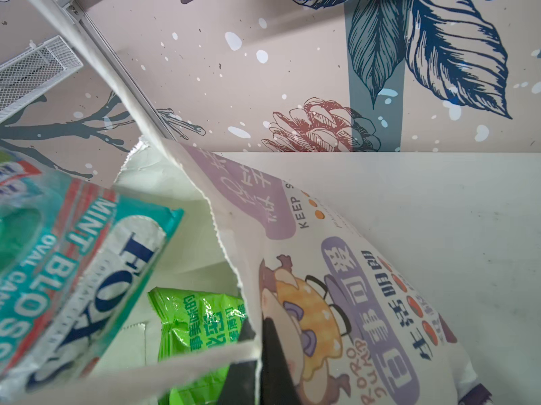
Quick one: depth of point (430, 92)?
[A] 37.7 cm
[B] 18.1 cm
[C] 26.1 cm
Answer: [A] 37.7 cm
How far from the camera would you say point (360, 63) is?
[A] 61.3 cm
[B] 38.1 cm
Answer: [B] 38.1 cm
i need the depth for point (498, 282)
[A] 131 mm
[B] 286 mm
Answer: [B] 286 mm
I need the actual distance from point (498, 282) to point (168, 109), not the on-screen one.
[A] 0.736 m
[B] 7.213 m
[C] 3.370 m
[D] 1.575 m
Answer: [A] 0.736 m
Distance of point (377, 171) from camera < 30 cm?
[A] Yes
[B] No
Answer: [B] No
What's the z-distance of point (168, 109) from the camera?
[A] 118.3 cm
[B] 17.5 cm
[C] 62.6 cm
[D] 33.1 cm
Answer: [C] 62.6 cm
